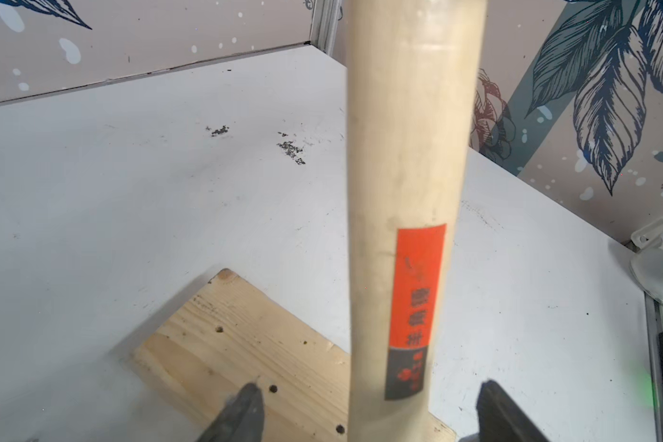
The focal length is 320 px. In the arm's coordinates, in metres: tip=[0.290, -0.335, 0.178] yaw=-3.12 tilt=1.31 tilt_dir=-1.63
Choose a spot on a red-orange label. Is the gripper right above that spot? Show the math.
Red-orange label: pixel (420, 244)
Spot straight below the gripper: (358, 409)
Offset right in the image ~ 0.002 m
Offset up in the image ~ 0.022 m
Image right, in the arm's axes = (cos(yaw), sin(yaw)) = (cos(-3.12), sin(-3.12)) = (-1.000, -0.022)
Image up, in the arm's axes = (-sin(yaw), cos(yaw)) = (0.022, -1.000)
Move = offset right * image right + offset up * image up = 0.002 * (-1.000, -0.022) + 0.022 * (0.022, -1.000) = (-0.002, -0.022) m
New position = tip + move = (0.290, -0.335) + (-0.002, -0.022) = (0.288, -0.357) m
Distance to move = sqrt((-0.002)**2 + (-0.022)**2) = 0.022 m
Lined up (within 0.02 m)? 0.022 >= 0.02, so no
